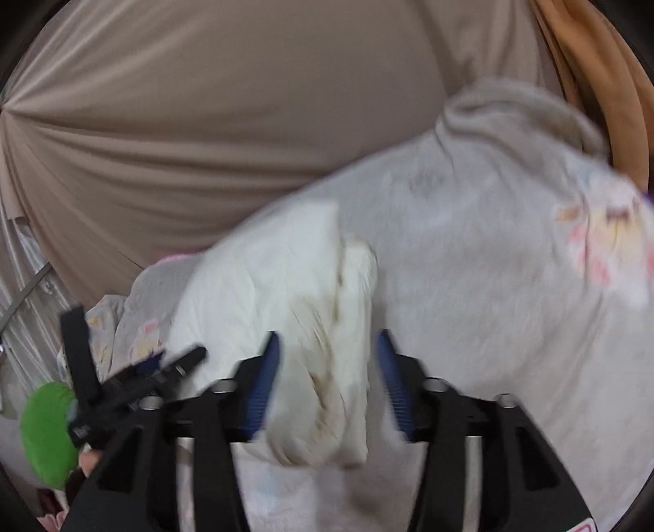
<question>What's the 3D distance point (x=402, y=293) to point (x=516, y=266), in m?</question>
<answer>It's about 0.138 m.</answer>
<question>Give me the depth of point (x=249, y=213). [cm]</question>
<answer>I'd say 59.3 cm.</answer>
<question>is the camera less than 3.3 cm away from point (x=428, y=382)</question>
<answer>no</answer>
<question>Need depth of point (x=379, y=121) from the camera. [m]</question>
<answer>Roughly 0.453 m from the viewpoint.</answer>
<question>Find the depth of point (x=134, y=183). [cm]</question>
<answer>Maybe 47.6 cm.</answer>
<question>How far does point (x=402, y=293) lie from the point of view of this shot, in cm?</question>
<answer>28.0 cm.</answer>
